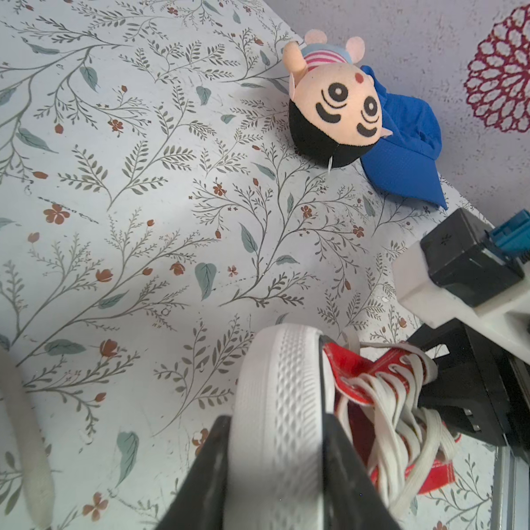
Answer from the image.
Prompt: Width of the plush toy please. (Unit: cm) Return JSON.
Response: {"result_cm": 10.6}

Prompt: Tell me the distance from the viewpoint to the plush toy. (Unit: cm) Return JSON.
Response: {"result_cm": 34.2}

